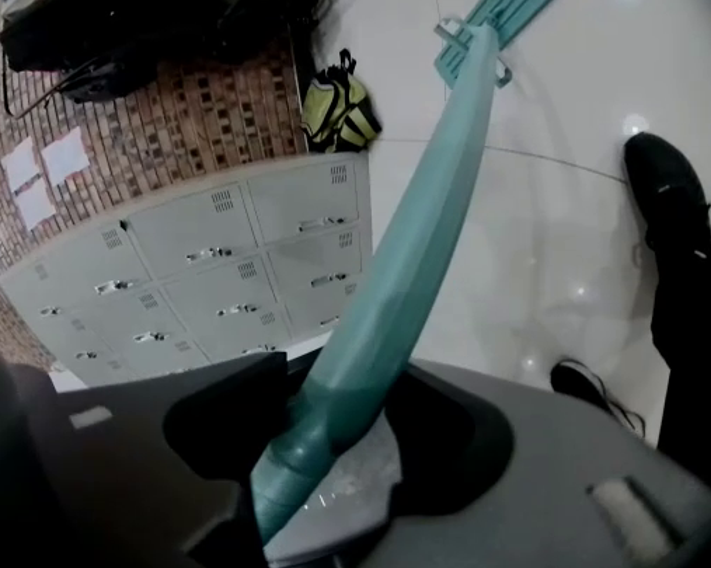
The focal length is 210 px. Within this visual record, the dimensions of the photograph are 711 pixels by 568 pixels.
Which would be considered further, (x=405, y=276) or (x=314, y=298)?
(x=314, y=298)

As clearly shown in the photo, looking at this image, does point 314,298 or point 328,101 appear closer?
point 328,101

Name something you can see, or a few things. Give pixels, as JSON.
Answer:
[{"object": "mop handle", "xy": [408, 250]}]

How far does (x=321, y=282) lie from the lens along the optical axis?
3.156 ft

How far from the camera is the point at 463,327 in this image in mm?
631

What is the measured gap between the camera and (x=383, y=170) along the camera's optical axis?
0.689m

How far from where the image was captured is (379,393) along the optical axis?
8.0 centimetres

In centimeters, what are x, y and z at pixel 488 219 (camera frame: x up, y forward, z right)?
(13.9, 43.6, 30.9)

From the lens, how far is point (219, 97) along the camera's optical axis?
24.06 inches

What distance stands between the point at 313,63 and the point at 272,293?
114.1 cm

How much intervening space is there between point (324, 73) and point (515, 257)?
937mm

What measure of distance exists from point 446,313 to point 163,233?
3.208ft

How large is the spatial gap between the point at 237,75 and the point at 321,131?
558mm

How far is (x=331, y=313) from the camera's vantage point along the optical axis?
1.104 metres

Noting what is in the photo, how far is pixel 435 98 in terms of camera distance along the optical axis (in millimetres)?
390

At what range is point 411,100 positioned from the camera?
44.7cm

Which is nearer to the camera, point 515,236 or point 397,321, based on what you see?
point 397,321

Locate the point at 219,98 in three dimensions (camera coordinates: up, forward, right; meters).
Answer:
(0.817, 0.614, -0.598)
